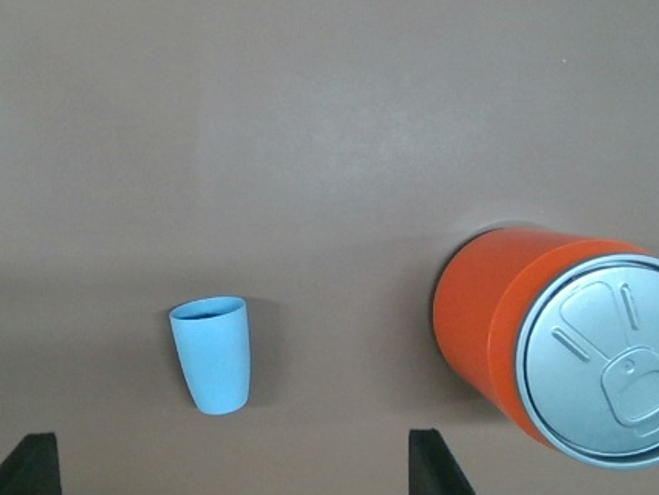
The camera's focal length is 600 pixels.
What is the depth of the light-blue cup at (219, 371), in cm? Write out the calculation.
Physical size ≈ 12.0 cm
Edges: (205, 298), (227, 412)
Apparent size = √((227 - 205)² + (412 - 298)²) = 116 px
Depth = focal length × physical size / apparent size = 600 × 12.0 / 116 = 62.1 cm
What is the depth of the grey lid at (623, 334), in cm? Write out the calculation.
Physical size ≈ 16.4 cm
Edges: (623, 255), (623, 466)
Apparent size = 466 - 255 = 211 px
Depth = focal length × physical size / apparent size = 600 × 16.4 / 211 = 46.6 cm
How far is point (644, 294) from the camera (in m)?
0.44
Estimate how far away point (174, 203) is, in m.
0.64
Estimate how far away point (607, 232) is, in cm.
64.5
